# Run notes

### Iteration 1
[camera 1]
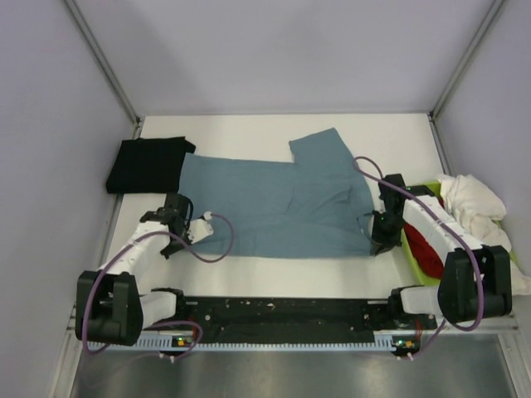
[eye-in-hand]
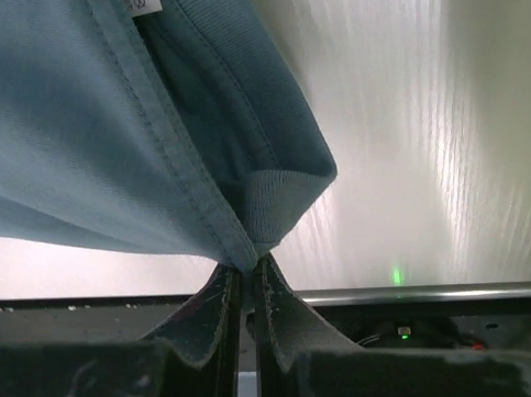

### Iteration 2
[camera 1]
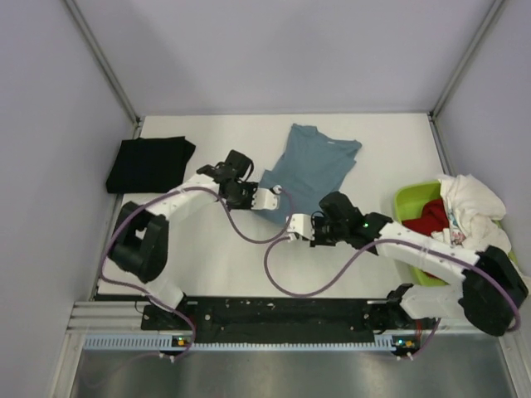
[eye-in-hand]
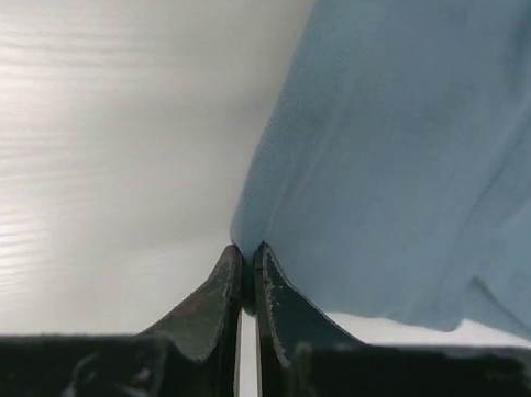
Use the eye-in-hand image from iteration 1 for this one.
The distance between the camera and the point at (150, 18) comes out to 131 mm.
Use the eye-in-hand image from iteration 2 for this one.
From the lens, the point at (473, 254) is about 281 mm away.
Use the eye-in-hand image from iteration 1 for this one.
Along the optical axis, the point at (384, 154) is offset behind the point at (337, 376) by 141 mm.
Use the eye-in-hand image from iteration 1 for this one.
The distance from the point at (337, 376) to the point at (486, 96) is 145 mm.
